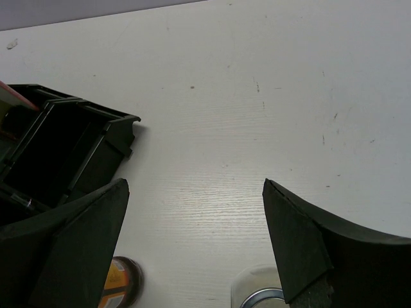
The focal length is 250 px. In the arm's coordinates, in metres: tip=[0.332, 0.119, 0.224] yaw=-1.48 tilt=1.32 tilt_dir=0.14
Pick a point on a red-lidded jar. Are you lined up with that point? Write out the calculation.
Red-lidded jar: at (119, 282)
Where the gripper would land, going straight down: (232, 234)
Error right in the picture ≈ -0.121 m
Error up in the picture ≈ -0.058 m
Picture right, in the arm's axes = (cos(yaw), sin(yaw)) = (cos(-1.48), sin(-1.48)) = (0.091, -0.996)
Picture up, in the arm's axes = (-sin(yaw), cos(yaw)) = (0.996, 0.091)
Move = error right × picture right + error up × picture up = -0.121 × (0.091, -0.996) + (-0.058) × (0.996, 0.091) = (-0.069, 0.115) m
Target = tip + move = (0.332, 0.119) + (-0.069, 0.115) = (0.263, 0.234) m
Distance to move = √((-0.069)² + 0.115²) = 0.134 m
Lined up (within 0.02 m)? 0.134 ≥ 0.02, so no
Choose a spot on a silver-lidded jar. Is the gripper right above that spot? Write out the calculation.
Silver-lidded jar: at (260, 292)
Where the gripper would land, going straight down: (232, 234)
Error right in the picture ≈ 0.032 m
Error up in the picture ≈ -0.062 m
Picture right, in the arm's axes = (cos(yaw), sin(yaw)) = (cos(-1.48), sin(-1.48)) = (0.091, -0.996)
Picture up, in the arm's axes = (-sin(yaw), cos(yaw)) = (0.996, 0.091)
Move = error right × picture right + error up × picture up = 0.032 × (0.091, -0.996) + (-0.062) × (0.996, 0.091) = (-0.059, -0.038) m
Target = tip + move = (0.332, 0.119) + (-0.059, -0.038) = (0.273, 0.081) m
Distance to move = √((-0.059)² + (-0.038)²) = 0.070 m
Lined up (within 0.02 m)? 0.070 ≥ 0.02, so no
